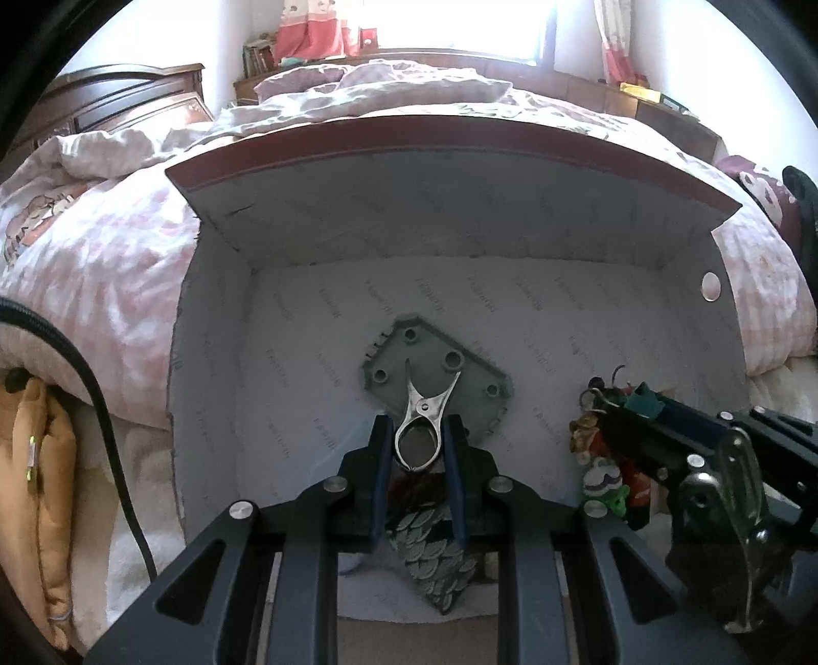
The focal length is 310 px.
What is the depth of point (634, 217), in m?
0.12
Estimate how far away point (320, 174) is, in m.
0.10
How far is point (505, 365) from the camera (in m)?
0.15
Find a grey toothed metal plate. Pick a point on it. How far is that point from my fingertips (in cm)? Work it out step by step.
Where the fingertips would meet: at (415, 424), depth ≈ 13.1 cm
Grey toothed metal plate: at (481, 393), depth ≈ 14.3 cm
Ahead = object depth − fingertip depth = 14.3 − 13.1 = 1.2 cm
Right of the fingertips ≈ 3.1 cm
Down from the fingertips ≈ -1.1 cm
Total distance = √(ahead² + right² + down²) = √(1.2² + 3.1² + (-1.1)²) = 3.5 cm
